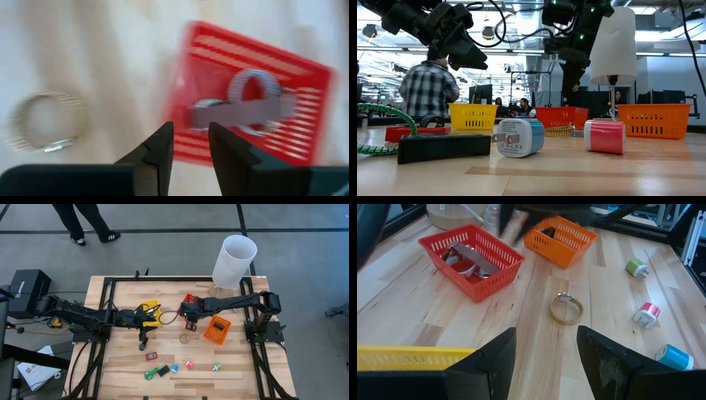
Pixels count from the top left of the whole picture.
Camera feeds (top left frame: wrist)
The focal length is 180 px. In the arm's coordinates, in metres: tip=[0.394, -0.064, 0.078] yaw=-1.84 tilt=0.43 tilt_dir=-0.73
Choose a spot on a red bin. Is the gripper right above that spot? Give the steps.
Red bin: at (218, 49)
Spot straight below the gripper: (167, 116)
Offset right in the picture: about 0.046 m
Offset up in the picture: about 0.069 m
Picture right, in the arm's axes = (cos(yaw), sin(yaw)) = (cos(-1.84), sin(-1.84)) = (-0.266, -0.964)
Picture up, in the arm's axes = (-sin(yaw), cos(yaw)) = (0.964, -0.266)
Move = offset right * picture right + offset up * picture up = 0.046 * (-0.266, -0.964) + 0.069 * (0.964, -0.266) = (0.054, -0.063) m
New position = tip + move = (0.394, -0.064) + (0.054, -0.063) = (0.448, -0.127) m
Length of the move = sqrt(0.054^2 + (-0.063)^2) = 0.083 m
Lined up (within 0.02 m)? 0.083 >= 0.02, so no
